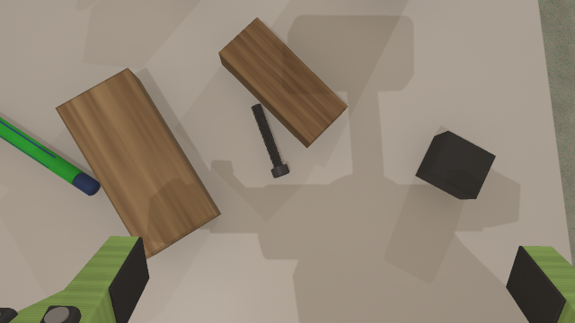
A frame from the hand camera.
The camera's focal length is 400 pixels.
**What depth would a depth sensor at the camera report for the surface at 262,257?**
21.0 cm

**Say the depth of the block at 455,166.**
20.1 cm

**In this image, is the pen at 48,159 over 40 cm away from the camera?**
no

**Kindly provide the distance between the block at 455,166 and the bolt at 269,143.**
9.6 cm

